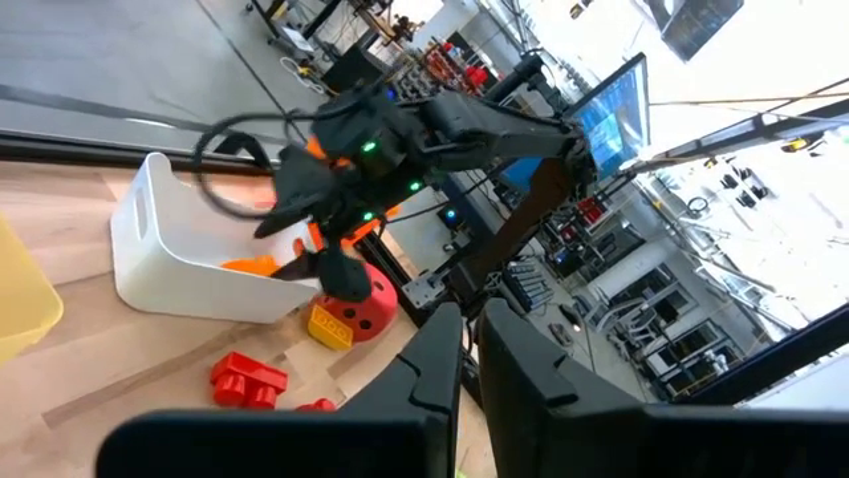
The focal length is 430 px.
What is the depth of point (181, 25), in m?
3.046
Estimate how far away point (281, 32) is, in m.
4.143
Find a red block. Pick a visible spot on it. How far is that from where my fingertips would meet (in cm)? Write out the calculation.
Where the fingertips would meet: at (468, 318), depth ≈ 11.0 cm
Red block: at (248, 383), depth ≈ 39.4 cm
Ahead = object depth - fingertip depth = 39.4 - 11.0 = 28.4 cm
Right of the fingertips ≈ -17.5 cm
Down from the fingertips ≈ 11.0 cm
Total distance = sqrt(ahead^2 + right^2 + down^2) = sqrt(28.4^2 + (-17.5)^2 + 11.0^2) = 35.1 cm
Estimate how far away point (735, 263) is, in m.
4.257
